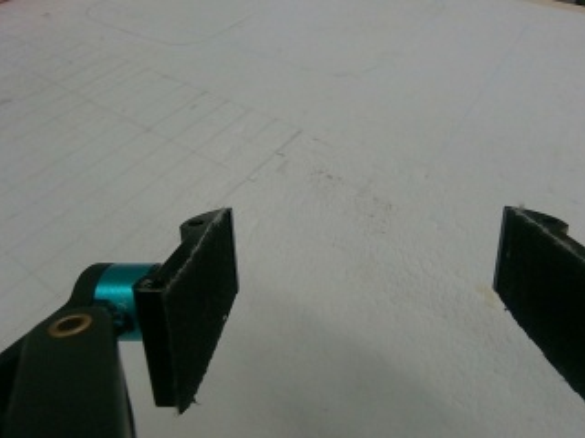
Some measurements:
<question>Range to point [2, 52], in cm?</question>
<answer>32.5</answer>
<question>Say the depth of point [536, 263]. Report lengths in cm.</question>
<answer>8.0</answer>
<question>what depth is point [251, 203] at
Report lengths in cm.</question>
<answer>19.5</answer>
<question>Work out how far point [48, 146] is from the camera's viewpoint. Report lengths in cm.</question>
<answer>23.7</answer>
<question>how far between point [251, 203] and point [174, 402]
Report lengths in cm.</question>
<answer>13.0</answer>
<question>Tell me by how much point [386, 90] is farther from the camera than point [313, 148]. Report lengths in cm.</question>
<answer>3.4</answer>
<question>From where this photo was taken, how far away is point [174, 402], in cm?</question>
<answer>7.1</answer>
